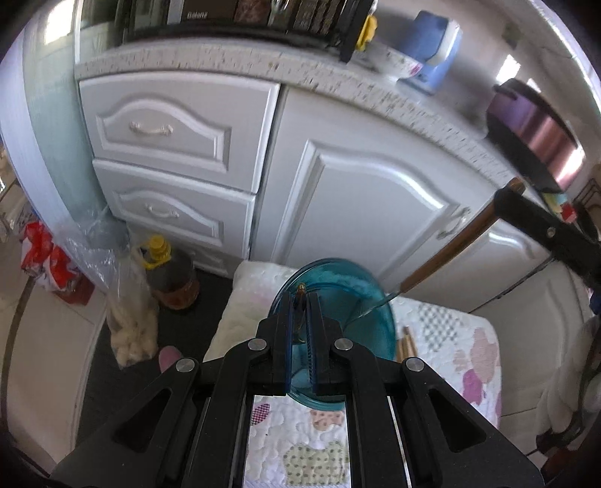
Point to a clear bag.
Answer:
(127, 319)

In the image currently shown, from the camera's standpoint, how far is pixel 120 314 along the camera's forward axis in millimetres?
555

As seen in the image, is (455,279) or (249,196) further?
(455,279)

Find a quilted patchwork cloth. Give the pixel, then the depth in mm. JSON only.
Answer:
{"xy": [451, 338], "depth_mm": 339}

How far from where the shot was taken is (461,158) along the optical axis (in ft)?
0.939

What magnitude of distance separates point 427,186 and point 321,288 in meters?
0.311

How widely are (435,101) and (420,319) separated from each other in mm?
514

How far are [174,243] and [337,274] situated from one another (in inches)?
21.41

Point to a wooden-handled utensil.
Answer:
(447, 251)

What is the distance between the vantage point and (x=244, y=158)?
0.367 metres

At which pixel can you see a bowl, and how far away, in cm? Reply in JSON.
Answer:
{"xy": [338, 300], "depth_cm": 20.9}

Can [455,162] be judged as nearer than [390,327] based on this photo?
No

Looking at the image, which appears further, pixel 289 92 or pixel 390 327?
pixel 289 92

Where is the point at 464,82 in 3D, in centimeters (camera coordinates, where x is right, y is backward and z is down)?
(56.3, -47.3, -55.1)

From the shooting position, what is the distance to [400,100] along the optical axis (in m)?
0.246

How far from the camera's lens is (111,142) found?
348 millimetres

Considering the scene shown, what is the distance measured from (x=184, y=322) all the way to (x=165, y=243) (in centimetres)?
32.2

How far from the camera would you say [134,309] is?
22.52 inches

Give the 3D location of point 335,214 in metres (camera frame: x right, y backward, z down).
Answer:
(0.079, -0.467, -0.064)

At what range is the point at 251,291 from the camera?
312 millimetres

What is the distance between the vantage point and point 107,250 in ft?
1.250
